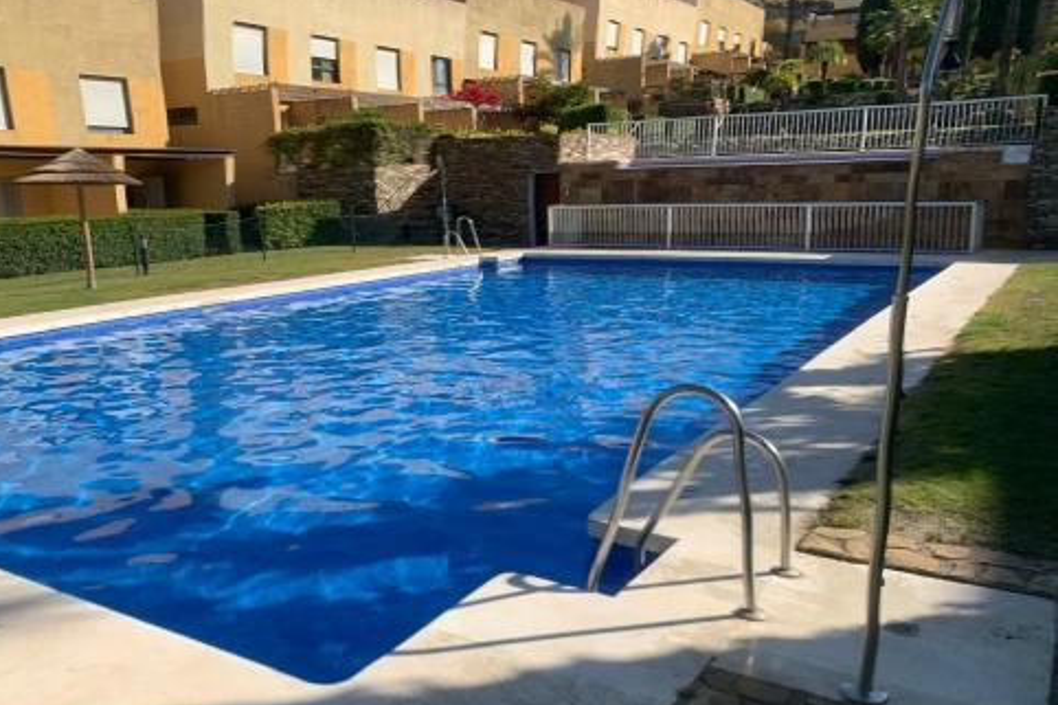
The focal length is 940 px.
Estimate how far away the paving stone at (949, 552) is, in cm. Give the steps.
Edge pixels: (923, 553), (975, 554)
Actual size ≈ 24.3 cm
Size in pixels = sqrt((975 - 923)^2 + (554 - 553)^2) = 52 px
Distance from the camera = focal length * actual size / size in pixels = 940 * 24.3 / 52 = 439.3 cm
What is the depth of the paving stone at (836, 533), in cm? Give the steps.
Edge pixels: (808, 533), (868, 534)
Actual size ≈ 29.8 cm
Size in pixels = sqrt((868 - 808)^2 + (534 - 533)^2) = 60 px
Distance from the camera = focal length * actual size / size in pixels = 940 * 29.8 / 60 = 466.9 cm
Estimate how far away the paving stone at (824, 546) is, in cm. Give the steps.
Edge pixels: (798, 543), (844, 552)
Actual size ≈ 22.8 cm
Size in pixels = sqrt((844 - 798)^2 + (552 - 543)^2) = 47 px
Distance from the camera = focal length * actual size / size in pixels = 940 * 22.8 / 47 = 456.0 cm
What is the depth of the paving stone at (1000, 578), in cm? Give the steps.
Edge pixels: (977, 575), (1023, 582)
Actual size ≈ 20.6 cm
Size in pixels = sqrt((1023 - 977)^2 + (582 - 575)^2) = 47 px
Distance from the camera = focal length * actual size / size in pixels = 940 * 20.6 / 47 = 412.0 cm
